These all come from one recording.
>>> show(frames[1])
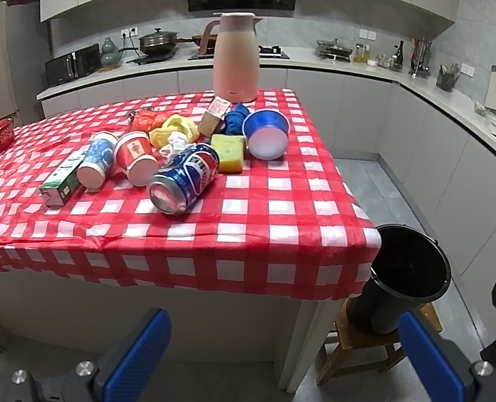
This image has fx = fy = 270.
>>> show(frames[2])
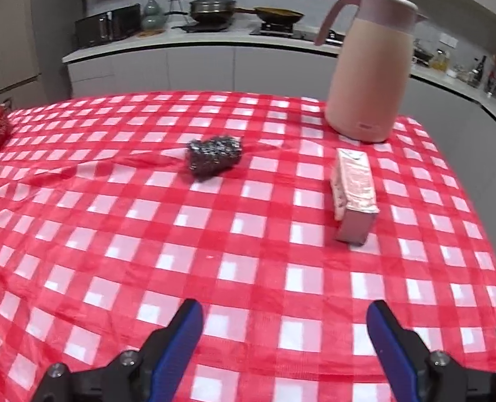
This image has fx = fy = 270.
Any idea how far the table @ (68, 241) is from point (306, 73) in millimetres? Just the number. 1546
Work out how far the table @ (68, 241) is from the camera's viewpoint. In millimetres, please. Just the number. 269
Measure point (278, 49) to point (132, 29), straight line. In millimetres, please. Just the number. 1185
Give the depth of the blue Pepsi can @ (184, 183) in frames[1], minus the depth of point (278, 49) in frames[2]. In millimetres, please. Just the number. -1068
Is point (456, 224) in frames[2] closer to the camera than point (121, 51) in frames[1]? yes
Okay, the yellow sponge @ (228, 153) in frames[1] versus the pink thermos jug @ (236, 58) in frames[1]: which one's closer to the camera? yellow sponge
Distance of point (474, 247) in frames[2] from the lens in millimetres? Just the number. 270
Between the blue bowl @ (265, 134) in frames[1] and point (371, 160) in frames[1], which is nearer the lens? blue bowl @ (265, 134) in frames[1]
